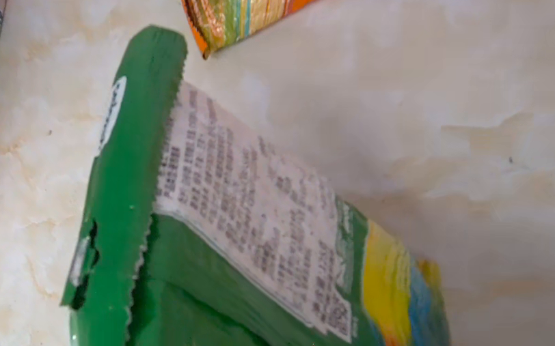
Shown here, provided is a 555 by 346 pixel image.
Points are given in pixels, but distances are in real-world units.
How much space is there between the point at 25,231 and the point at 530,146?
0.751ft

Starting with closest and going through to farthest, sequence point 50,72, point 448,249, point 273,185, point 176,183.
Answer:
1. point 176,183
2. point 273,185
3. point 448,249
4. point 50,72

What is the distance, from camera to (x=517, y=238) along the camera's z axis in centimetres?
20.8

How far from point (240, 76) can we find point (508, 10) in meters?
0.107

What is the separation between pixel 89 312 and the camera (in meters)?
0.069

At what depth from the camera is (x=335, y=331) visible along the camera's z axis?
12.0 cm

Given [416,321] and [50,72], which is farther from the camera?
[50,72]

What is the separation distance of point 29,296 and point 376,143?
0.599 ft

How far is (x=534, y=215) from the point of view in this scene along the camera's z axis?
210 mm

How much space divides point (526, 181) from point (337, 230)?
102 millimetres

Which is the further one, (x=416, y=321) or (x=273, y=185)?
(x=416, y=321)

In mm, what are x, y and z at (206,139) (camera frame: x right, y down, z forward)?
(-16, -7, 106)

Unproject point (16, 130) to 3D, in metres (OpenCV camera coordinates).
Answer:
(-0.153, -0.027, 0.247)

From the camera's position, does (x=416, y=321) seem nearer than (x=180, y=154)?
No

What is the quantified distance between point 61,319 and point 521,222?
0.652 feet

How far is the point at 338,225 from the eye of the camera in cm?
14.4

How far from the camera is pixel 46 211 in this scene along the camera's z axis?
0.229 meters

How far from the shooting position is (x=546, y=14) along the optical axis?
0.768 feet

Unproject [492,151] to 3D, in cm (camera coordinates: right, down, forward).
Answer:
(7.7, -0.6, 21.9)

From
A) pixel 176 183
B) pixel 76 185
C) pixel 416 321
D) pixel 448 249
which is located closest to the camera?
pixel 176 183

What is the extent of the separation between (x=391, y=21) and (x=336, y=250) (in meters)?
0.135

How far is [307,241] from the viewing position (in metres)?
0.126

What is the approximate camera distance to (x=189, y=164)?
9.7 cm
